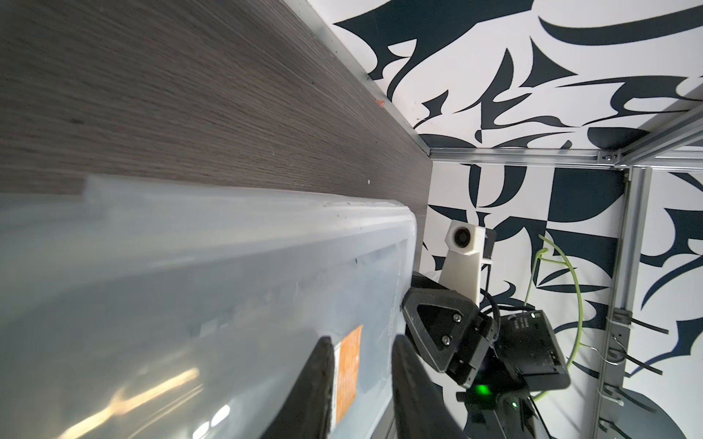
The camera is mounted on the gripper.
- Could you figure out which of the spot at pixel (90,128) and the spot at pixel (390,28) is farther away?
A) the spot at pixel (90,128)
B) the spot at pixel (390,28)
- B) the spot at pixel (390,28)
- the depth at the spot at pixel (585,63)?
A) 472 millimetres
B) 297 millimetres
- B) 297 millimetres
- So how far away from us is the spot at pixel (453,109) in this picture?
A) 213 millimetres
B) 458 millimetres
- B) 458 millimetres
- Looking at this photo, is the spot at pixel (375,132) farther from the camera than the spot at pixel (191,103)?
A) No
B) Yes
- B) Yes
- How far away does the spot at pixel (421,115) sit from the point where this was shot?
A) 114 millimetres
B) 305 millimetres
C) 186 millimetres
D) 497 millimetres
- D) 497 millimetres
